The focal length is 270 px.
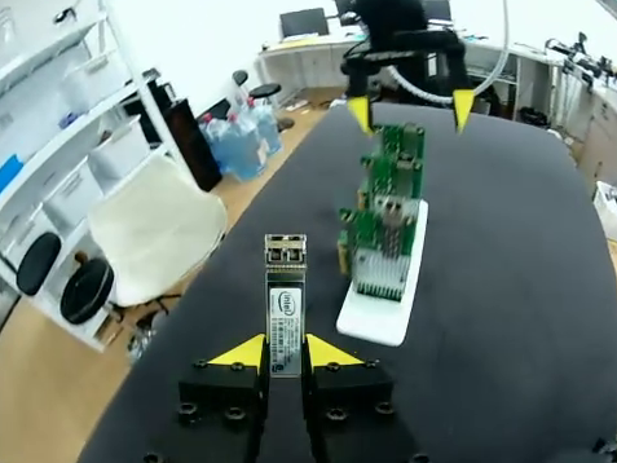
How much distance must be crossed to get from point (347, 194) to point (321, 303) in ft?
0.677

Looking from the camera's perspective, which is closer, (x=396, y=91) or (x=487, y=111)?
(x=487, y=111)

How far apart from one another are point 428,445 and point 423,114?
2.285ft

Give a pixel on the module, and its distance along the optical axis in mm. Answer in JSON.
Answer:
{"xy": [285, 286], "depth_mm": 111}

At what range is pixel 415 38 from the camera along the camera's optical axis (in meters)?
0.207

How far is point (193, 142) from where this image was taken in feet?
5.748

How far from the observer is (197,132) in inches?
69.18

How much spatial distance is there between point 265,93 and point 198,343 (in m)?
2.321

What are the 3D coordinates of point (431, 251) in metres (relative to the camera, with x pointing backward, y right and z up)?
(-0.346, 0.169, -0.027)

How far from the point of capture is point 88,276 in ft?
2.668

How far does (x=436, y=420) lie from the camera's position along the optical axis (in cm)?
20.2

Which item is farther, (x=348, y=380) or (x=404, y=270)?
(x=404, y=270)

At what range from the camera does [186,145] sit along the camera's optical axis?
1715 mm

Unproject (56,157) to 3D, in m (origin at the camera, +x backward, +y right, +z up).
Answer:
(-1.040, -1.471, 0.455)

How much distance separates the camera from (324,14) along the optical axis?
2.352 metres

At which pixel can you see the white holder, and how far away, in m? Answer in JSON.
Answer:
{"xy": [380, 313], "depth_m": 0.298}

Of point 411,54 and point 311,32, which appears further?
point 311,32

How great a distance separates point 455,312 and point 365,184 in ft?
0.608

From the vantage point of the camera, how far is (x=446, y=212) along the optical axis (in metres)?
0.386
